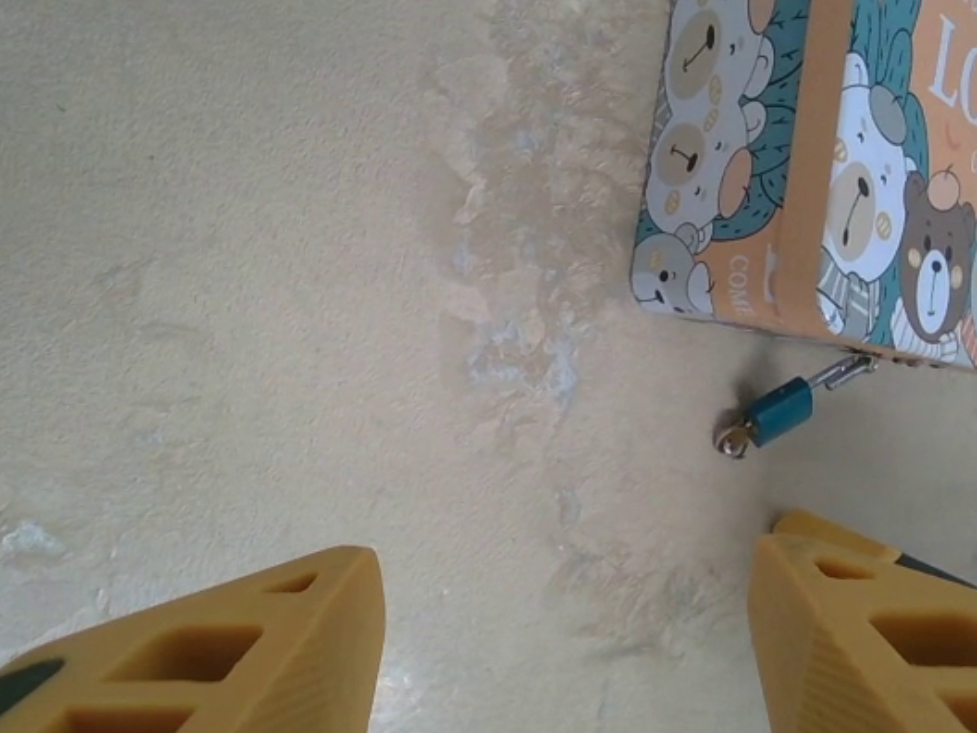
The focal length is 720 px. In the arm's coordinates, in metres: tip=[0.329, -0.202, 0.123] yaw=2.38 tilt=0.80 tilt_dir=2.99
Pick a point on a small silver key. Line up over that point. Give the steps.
Small silver key: pixel (733, 443)
Where the gripper would land: (278, 437)
Error right in the image: about 0.171 m
Error up in the image: about -0.022 m
Image right, in the arm's axes = (cos(yaw), sin(yaw)) = (cos(2.38), sin(2.38)) = (-0.724, 0.690)
Image up, in the arm's axes = (-sin(yaw), cos(yaw)) = (-0.690, -0.724)
Move = error right * image right + error up * image up = 0.171 * (-0.724, 0.690) + (-0.022) * (-0.690, -0.724) = (-0.109, 0.134) m
Goal = tip + move = (0.329, -0.202) + (-0.109, 0.134) = (0.220, -0.068) m
Distance to move = sqrt((-0.109)^2 + 0.134^2) = 0.173 m
Lined up before moving (within 0.02 m)? 0.173 >= 0.02, so no
